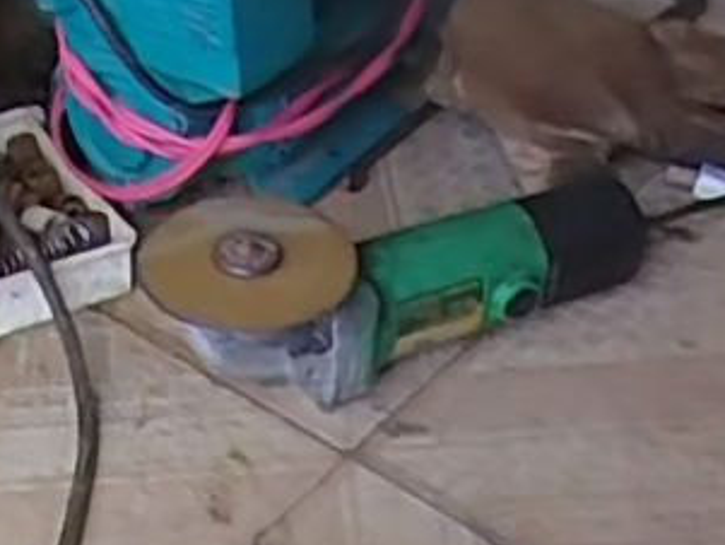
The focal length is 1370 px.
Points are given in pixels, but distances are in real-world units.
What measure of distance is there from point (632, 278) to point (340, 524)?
0.249 m

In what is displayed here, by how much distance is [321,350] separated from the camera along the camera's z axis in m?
0.661

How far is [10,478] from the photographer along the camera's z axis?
661 mm

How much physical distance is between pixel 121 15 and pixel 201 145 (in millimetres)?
85

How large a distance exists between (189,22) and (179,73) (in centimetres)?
3.3

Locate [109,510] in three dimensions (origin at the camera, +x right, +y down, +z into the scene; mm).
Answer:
(-122, 115, 652)

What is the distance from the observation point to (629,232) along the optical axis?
2.607ft

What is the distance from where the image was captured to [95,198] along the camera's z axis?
782 millimetres

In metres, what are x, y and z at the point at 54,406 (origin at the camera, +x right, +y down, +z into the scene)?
(-0.161, 0.070, 0.701)

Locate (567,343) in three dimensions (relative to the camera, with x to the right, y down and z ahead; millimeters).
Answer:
(107, 38, 747)

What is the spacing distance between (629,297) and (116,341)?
0.285 metres

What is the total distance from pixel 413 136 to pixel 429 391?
241 mm

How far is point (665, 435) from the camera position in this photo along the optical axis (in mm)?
699

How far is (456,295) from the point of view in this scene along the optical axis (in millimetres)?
700

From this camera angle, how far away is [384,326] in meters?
0.676

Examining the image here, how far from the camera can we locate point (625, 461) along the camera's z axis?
68.5 cm

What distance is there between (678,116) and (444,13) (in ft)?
0.519

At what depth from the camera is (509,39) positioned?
2.966 feet
